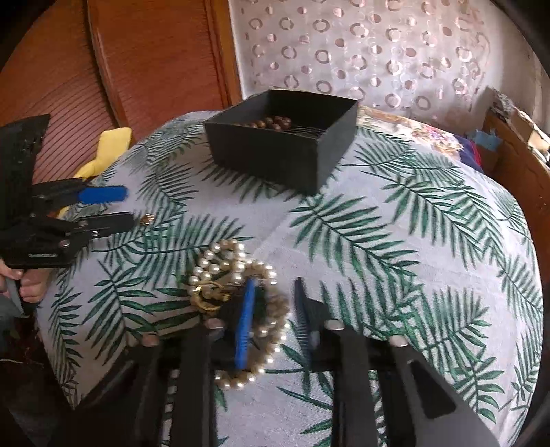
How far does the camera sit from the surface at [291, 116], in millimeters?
Depth: 252 millimeters.
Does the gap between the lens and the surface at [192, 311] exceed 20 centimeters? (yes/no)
no
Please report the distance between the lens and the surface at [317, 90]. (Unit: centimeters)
It's 165.2 centimeters away.
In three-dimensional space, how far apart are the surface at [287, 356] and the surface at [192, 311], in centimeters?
About 6.9 centimeters apart.
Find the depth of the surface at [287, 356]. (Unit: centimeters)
About 10.7 centimeters.
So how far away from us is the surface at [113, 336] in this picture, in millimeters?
116 millimeters.
